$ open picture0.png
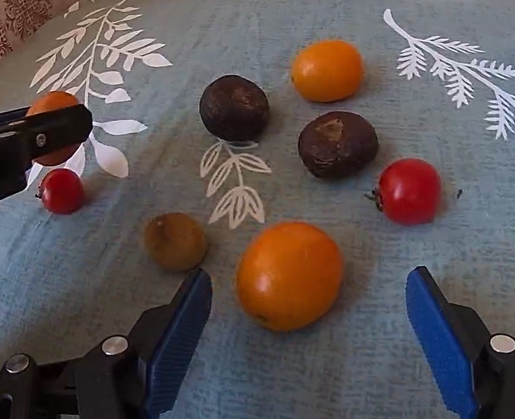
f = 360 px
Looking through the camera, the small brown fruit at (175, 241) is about 149 mm away.
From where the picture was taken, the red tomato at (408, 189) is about 138 mm away.
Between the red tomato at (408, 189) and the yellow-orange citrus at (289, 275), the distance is 62 mm.
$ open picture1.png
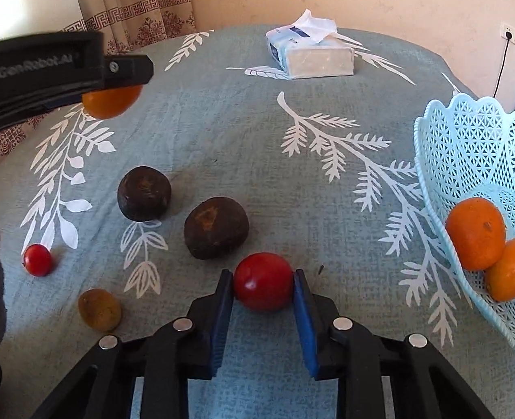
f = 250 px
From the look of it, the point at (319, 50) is 254 mm from the camera.
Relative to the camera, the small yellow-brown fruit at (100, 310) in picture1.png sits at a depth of 112 mm.
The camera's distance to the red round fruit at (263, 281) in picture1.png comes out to 108 mm.
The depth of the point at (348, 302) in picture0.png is 136 mm.
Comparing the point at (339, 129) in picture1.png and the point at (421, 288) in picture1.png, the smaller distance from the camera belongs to the point at (421, 288) in picture1.png.
